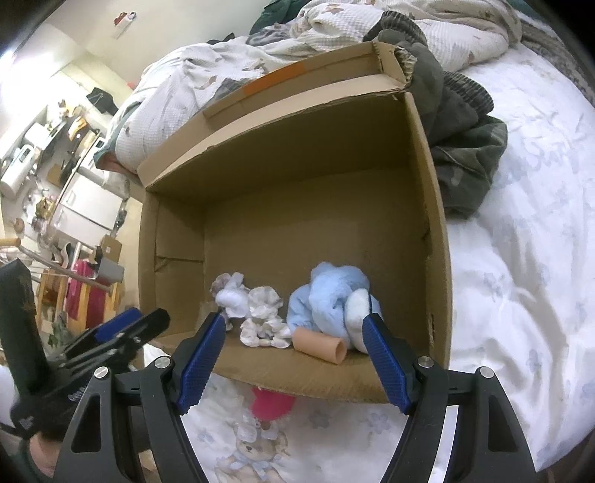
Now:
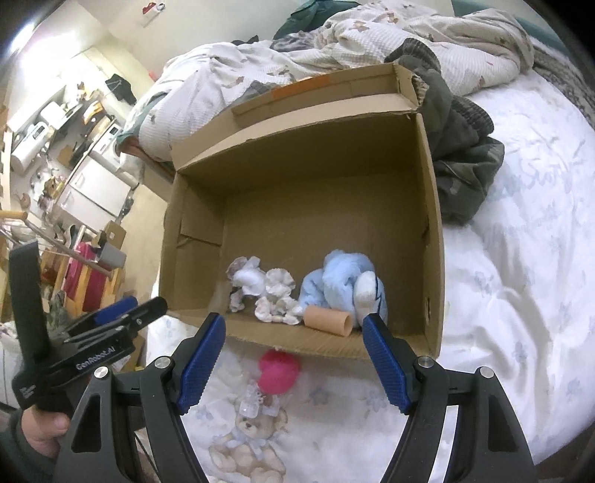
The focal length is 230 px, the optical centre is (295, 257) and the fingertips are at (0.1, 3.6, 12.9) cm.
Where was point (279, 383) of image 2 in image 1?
[274, 410]
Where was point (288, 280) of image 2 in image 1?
[274, 298]
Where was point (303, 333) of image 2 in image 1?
[293, 360]
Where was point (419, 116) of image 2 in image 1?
[409, 96]
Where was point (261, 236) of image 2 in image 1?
[244, 249]
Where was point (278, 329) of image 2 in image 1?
[265, 356]
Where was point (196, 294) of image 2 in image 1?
[180, 316]
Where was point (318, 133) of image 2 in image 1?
[296, 126]
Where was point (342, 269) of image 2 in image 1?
[330, 290]
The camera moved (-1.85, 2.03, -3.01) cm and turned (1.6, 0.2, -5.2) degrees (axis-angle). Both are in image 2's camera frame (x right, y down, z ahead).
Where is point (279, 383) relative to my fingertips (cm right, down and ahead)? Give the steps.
Match in image 1: (274, 410)
Lens distortion: too large to triangulate
Estimated depth ≈ 20.9 cm
Right of the camera ≈ -1.7 cm
Down from the camera ≈ 12.9 cm
Offset = (right, down, depth) - fingertips = (-1.7, 12.9, 20.9) - (0.1, 3.6, 12.9) = (-1.8, 9.3, 8.0) cm
Would closing now pinch that exact spot? no
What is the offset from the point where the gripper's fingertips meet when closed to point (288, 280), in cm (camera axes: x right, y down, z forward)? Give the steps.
Match in image 1: (274, 298)
Lens distortion: small
With the camera's turn undone = (274, 298) rotated by (-1.6, -0.2, 5.2) degrees = (269, 303)
Parallax in y = 303 - 280 = 23 px
Pixels from centre = 303 - 257 = 46 px
Depth = (focal length · move down - pixels from centre · move ahead) / parallax = (230 · 2.03 - 46 · (-3.01)) / 23 = (466.9 - (-138.46)) / 23 = 605.36 / 23 = 26.3 cm
Right of the camera = (x - centre x) · depth / focal length = (288 - 295) · 26.3 / 230 = -0.8 cm
Down from the camera = (y - centre y) · depth / focal length = (280 - 257) · 26.3 / 230 = 2.6 cm
Offset = (right, down, depth) - fingertips = (-0.8, 2.6, 26.3) - (0.1, 3.6, 12.9) = (-0.9, -1.0, 13.4) cm
Would closing now pinch that exact spot? no
